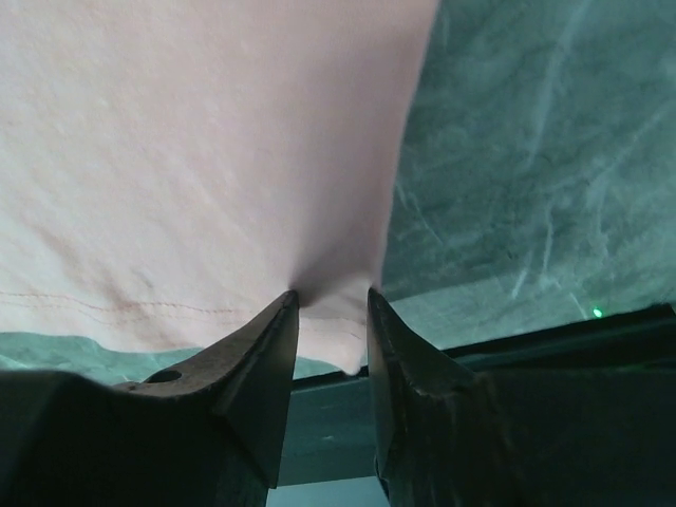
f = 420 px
Which is further off, the surface at column 525, row 319 or the surface at column 619, row 189?
Answer:
surface at column 525, row 319
Tell me: the surface at column 217, row 183 or the surface at column 552, row 321, which is nearer the camera?
Answer:
surface at column 217, row 183
Please report the distance between the lens and the surface at column 31, row 157. Answer in inches. Round it. Just the number.
Answer:
5
